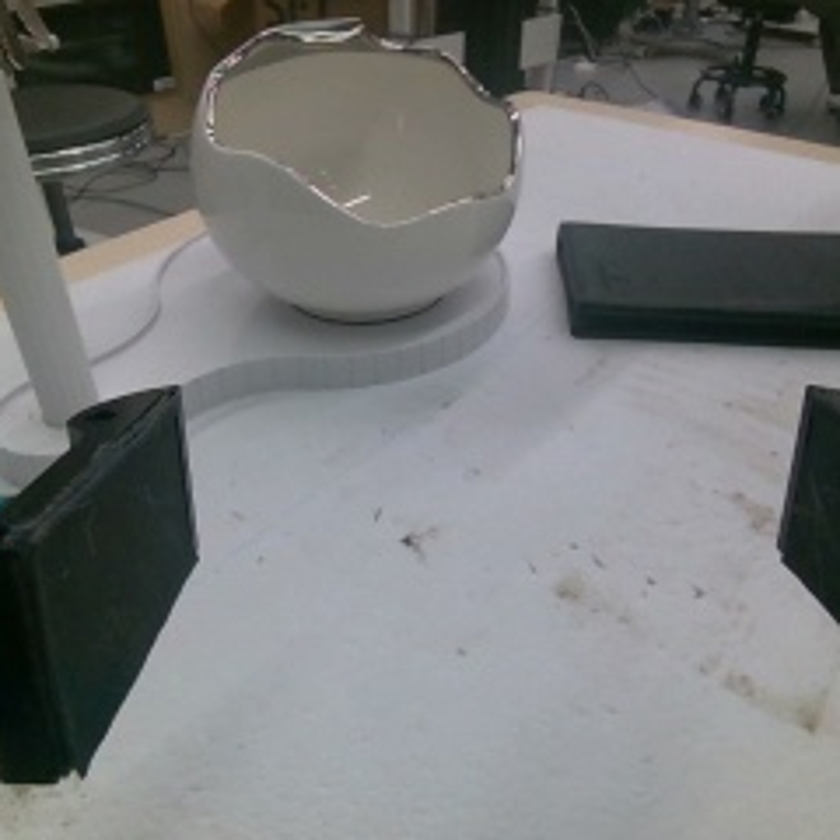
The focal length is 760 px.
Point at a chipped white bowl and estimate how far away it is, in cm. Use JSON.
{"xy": [355, 141], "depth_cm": 35.5}
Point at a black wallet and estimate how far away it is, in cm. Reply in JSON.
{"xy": [663, 285], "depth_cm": 34.7}
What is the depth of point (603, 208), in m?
0.473
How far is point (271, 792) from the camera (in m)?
0.176
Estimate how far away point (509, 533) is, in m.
0.245
